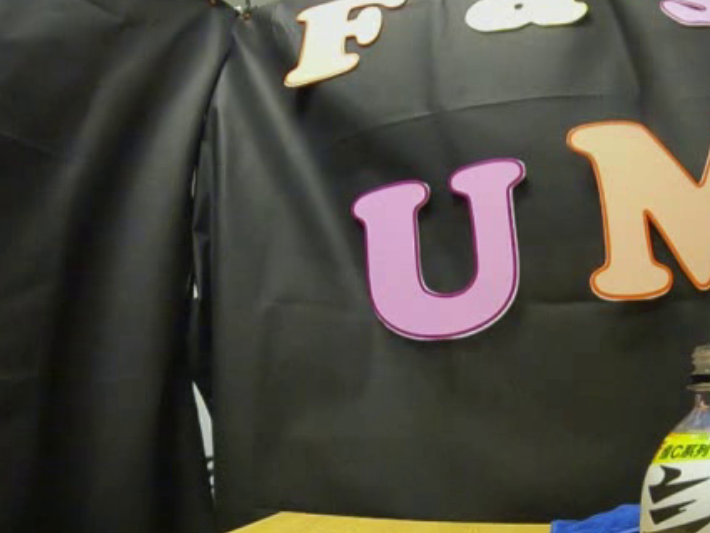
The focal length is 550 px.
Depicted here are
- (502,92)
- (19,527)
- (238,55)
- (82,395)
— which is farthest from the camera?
(238,55)

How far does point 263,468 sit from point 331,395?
172 millimetres

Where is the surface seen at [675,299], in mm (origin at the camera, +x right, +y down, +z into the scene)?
(447, 29, 660)

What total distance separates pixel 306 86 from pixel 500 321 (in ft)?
2.267

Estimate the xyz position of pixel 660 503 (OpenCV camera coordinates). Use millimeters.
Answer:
(102, 84, 140)

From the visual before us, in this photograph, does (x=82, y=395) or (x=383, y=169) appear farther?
(x=383, y=169)

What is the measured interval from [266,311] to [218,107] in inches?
19.19

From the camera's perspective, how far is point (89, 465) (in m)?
0.650

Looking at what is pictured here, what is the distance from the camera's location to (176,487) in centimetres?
73.3

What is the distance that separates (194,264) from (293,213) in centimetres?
19.4

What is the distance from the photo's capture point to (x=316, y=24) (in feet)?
3.771

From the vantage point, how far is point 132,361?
74.5 centimetres

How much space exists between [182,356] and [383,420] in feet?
1.114

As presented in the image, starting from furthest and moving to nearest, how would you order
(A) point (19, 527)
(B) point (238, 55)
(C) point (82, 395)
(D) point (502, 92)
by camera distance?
(B) point (238, 55), (D) point (502, 92), (C) point (82, 395), (A) point (19, 527)

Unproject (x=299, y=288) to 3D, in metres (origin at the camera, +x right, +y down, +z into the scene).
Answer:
(-0.089, 0.038, 0.868)

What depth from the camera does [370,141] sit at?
957mm

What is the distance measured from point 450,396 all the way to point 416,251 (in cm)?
26.8

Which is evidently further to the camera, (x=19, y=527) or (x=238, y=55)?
(x=238, y=55)

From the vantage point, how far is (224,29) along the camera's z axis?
3.779 feet

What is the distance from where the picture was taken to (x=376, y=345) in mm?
838

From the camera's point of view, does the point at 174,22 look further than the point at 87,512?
Yes

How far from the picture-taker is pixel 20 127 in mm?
705

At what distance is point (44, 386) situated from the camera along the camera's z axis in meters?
0.640
